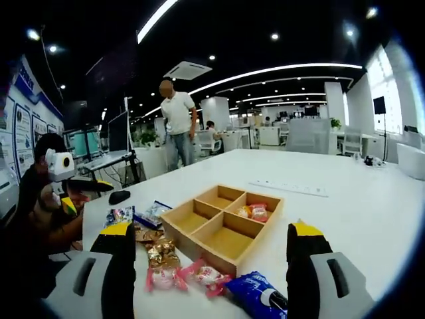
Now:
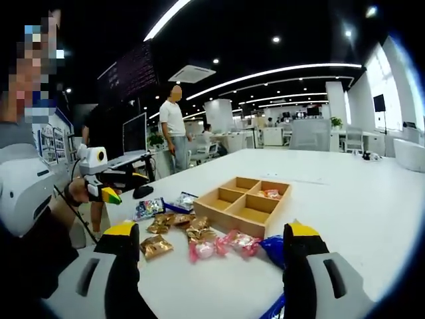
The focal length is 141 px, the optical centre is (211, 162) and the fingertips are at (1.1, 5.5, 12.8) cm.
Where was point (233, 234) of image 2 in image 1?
[198, 265]
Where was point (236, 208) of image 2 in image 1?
[206, 231]
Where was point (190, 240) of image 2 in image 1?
[150, 264]
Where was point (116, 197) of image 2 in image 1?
[73, 209]
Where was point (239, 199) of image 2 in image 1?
[214, 218]
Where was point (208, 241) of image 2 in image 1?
[167, 271]
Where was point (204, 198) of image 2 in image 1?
[174, 212]
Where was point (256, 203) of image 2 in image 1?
[236, 223]
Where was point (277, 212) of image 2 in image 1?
[262, 237]
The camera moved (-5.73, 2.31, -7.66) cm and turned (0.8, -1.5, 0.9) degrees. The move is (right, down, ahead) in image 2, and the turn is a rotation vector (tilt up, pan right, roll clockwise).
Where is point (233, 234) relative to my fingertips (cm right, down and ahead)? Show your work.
Match in image 1: (198, 265)
Lens distortion: too large to triangulate
Depth by eye ≈ 25.4 cm
Right of the camera ≈ 4.4 cm
Down from the camera ≈ 14.5 cm
From the fingertips = (right, down, depth) − fingertips = (4.4, 14.5, 25.4) − (1.1, 5.5, 12.8) = (3.3, 9.0, 12.6) cm
Between the fingers? no
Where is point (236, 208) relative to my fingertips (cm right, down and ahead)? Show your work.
Match in image 1: (206, 231)
Lens distortion: small
Corrected for the turn = (206, 231) rotated by (-0.8, 1.5, -0.9) degrees = (211, 233)
Shift in x = 211 − 236 = -25 px
Pixels from centre = 211 − 211 = 0 px
Depth = (focal length × move right − pixels from centre × move ahead) / shift = (141 × (-5.73) − 0 × (-7.66)) / (-25) = (-807.93 − 0) / (-25) = -807.93 / (-25) = 32.3 cm
Right of the camera ≈ 6.0 cm
Down from the camera ≈ 11.2 cm
From the fingertips = (right, down, depth) − fingertips = (6.0, 11.2, 32.3) − (1.1, 5.5, 12.8) = (4.9, 5.7, 19.5) cm
Between the fingers? no
